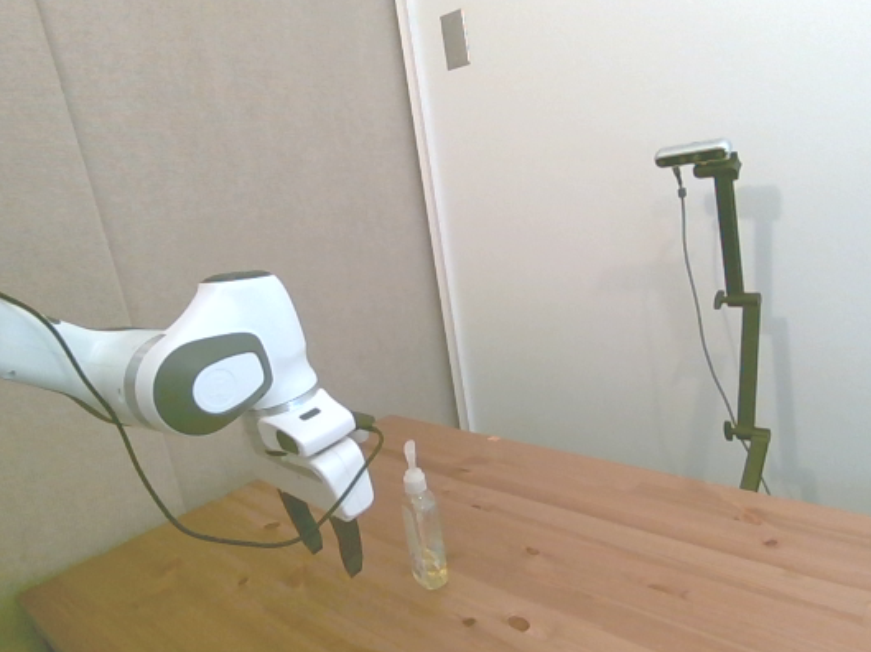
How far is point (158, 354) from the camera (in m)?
0.565
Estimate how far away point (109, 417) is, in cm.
62.5
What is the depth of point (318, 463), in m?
0.634
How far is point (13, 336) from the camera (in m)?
0.546
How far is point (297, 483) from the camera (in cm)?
70.6
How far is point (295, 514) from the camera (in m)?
0.765
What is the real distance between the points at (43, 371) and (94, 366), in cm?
4.3
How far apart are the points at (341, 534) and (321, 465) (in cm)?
10.5
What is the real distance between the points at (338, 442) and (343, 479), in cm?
3.8
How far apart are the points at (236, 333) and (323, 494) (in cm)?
18.8
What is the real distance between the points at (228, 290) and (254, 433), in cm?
15.1
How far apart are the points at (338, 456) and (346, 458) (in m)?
0.009
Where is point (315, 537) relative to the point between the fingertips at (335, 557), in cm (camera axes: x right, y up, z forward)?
-2.9, 1.6, 2.5
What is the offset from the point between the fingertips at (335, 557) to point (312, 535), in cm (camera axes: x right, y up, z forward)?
-3.3, 1.9, 2.1
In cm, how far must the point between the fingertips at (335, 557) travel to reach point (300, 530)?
5.3
